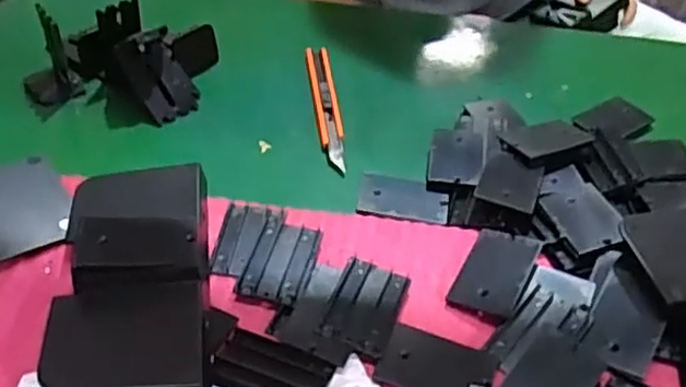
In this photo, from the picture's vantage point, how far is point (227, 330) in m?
0.364

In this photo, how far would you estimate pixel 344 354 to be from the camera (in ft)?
1.169

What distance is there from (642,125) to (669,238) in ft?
0.514

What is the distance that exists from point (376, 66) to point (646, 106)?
0.680 ft

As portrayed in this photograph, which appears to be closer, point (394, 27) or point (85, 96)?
point (85, 96)

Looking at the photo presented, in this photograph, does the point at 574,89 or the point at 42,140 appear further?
the point at 574,89

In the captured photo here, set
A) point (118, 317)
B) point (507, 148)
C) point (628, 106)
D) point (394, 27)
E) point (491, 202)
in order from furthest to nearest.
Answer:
point (394, 27) → point (628, 106) → point (507, 148) → point (491, 202) → point (118, 317)

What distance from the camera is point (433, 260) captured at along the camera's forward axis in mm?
416

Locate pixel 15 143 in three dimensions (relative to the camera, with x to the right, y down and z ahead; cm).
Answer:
(-21.3, -3.2, 47.5)

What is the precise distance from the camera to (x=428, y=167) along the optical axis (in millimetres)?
469

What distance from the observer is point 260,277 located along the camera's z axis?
38.4 centimetres

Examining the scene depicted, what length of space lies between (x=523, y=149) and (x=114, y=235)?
261 millimetres

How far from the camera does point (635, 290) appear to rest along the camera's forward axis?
1.265 ft

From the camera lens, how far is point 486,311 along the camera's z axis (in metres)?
0.385

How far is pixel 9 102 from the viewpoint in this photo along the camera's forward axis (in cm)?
50.6

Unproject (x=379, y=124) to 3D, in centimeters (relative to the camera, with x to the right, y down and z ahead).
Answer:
(2.6, -4.9, 51.2)

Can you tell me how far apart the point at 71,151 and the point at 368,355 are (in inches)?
9.57

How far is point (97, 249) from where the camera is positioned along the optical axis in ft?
1.176

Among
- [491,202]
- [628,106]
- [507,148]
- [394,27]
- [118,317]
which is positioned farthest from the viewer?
[394,27]

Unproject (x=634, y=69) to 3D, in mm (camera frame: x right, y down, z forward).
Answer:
(236, -100, 592)

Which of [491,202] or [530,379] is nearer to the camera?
[530,379]

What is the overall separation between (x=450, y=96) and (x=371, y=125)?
76 mm

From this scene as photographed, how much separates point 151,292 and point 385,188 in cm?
16.4
